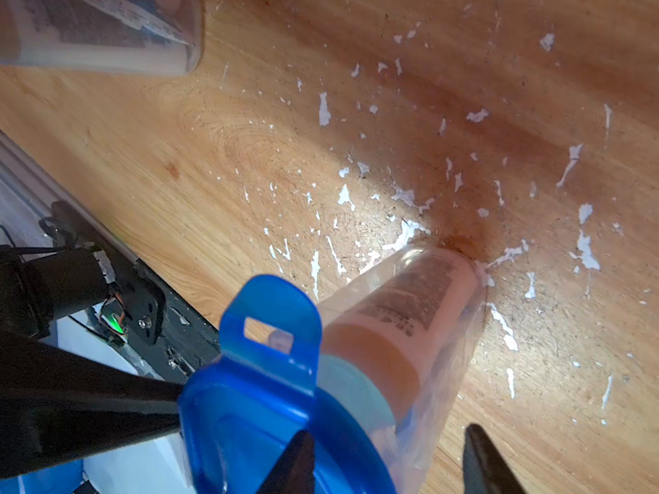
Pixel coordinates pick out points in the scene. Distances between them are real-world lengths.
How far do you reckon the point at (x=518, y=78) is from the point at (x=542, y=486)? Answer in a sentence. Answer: The actual distance between the point at (x=518, y=78) and the point at (x=542, y=486) is close to 9.1 in.
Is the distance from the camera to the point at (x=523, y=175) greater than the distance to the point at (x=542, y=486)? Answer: No.
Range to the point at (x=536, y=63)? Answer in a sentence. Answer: The distance between the lens and the point at (x=536, y=63) is 6.4 in.
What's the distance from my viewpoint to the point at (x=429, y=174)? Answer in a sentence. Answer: The point at (x=429, y=174) is at a depth of 8.3 in.
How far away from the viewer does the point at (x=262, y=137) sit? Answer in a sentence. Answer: The estimated depth of the point at (x=262, y=137) from the camera is 11.0 in.
